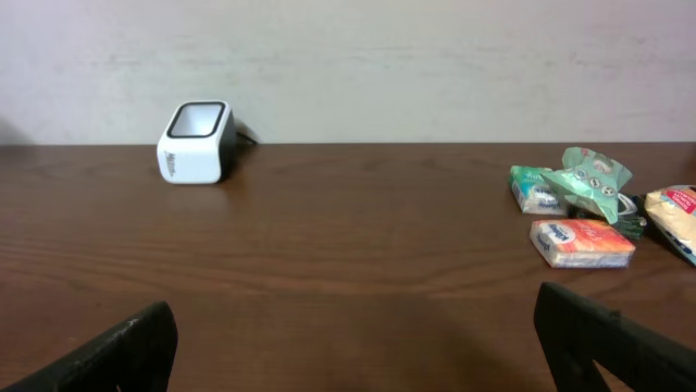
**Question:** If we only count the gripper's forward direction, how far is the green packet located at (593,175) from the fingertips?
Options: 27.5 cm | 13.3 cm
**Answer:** 27.5 cm

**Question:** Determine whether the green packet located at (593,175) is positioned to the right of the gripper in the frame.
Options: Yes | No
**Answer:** Yes

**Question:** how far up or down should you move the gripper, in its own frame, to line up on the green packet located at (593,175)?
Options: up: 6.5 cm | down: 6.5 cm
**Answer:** down: 6.5 cm

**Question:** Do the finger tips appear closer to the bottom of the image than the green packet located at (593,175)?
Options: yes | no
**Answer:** yes

